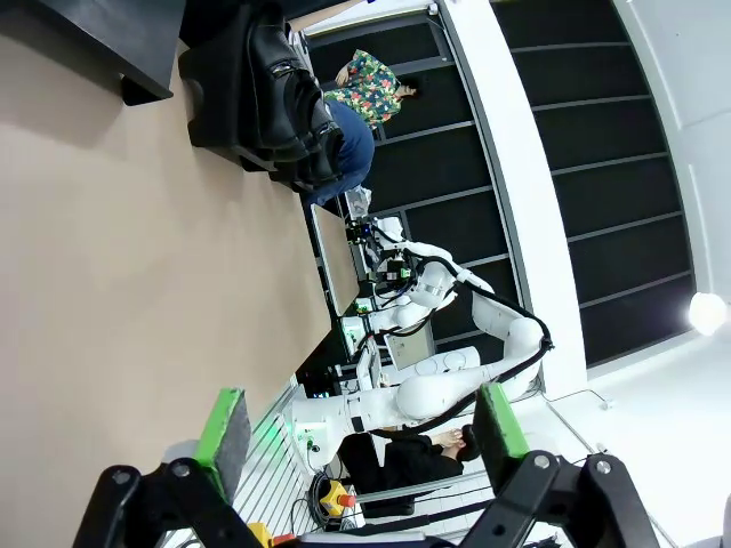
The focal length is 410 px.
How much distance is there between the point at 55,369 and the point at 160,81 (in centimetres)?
27.5

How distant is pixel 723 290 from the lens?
3.44 m

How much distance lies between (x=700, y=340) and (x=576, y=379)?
73.79 inches

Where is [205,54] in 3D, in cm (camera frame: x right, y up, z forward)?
(-23.8, 33.7, 52.3)

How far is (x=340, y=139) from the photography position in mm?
1036

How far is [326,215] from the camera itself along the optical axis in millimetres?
2285

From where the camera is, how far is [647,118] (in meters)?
3.93

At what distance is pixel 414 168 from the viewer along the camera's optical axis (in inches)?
182.12

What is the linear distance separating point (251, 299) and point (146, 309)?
0.29 metres

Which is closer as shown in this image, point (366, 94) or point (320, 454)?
point (320, 454)

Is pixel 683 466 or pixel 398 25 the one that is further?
pixel 398 25

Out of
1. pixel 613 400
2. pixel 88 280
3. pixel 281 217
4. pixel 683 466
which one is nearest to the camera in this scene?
pixel 88 280

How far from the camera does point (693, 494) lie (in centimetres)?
189.5

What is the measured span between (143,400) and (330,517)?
91.0cm

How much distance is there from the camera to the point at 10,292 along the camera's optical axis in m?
0.20

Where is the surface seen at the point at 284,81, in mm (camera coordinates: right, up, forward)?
(-116, 288, 547)

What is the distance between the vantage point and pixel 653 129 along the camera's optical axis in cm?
393.6

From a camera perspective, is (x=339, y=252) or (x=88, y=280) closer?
(x=88, y=280)

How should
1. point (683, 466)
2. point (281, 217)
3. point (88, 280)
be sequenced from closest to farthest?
point (88, 280) < point (281, 217) < point (683, 466)

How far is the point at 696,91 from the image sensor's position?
3.05 metres

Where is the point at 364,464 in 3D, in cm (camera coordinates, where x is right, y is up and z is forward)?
(0.0, -112.1, 236.2)

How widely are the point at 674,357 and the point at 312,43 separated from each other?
18.935 ft

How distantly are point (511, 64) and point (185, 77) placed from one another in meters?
4.56
